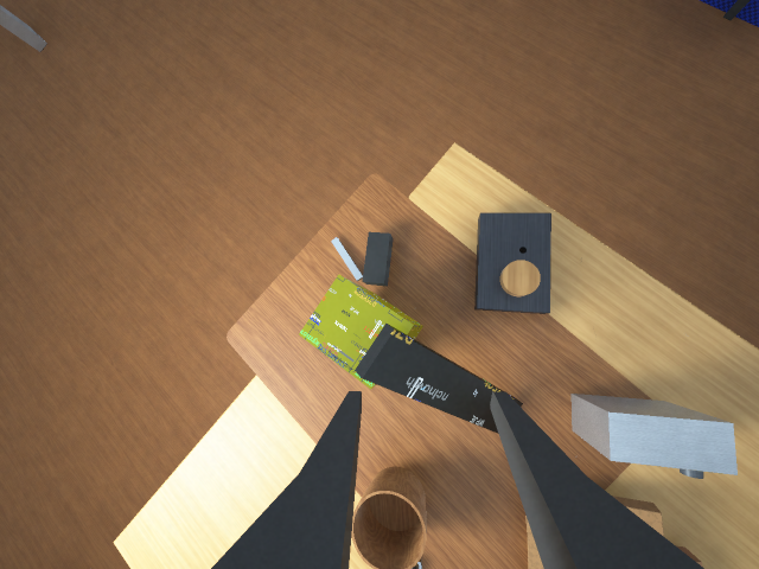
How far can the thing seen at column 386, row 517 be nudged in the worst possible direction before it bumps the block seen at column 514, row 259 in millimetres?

about 194 mm

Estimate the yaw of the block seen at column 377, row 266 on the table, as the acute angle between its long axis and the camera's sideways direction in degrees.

about 83 deg

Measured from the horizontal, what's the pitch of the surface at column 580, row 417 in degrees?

about 90 deg

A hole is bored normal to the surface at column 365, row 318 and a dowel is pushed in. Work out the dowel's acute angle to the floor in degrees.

about 90 deg

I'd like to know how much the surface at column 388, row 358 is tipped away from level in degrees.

about 48 deg

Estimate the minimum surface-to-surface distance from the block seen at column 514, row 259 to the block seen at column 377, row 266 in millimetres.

about 100 mm

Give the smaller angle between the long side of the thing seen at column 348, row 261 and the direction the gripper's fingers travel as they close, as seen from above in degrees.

about 56 deg

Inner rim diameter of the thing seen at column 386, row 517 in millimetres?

about 66 mm

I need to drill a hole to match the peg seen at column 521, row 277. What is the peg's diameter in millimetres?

about 37 mm

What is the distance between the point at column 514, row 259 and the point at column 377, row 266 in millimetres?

about 150 mm

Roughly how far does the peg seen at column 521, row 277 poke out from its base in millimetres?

about 14 mm

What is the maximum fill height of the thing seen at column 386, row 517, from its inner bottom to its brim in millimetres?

about 55 mm

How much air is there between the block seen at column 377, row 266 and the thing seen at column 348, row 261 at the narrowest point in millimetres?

about 5 mm

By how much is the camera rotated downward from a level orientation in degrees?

about 77 deg

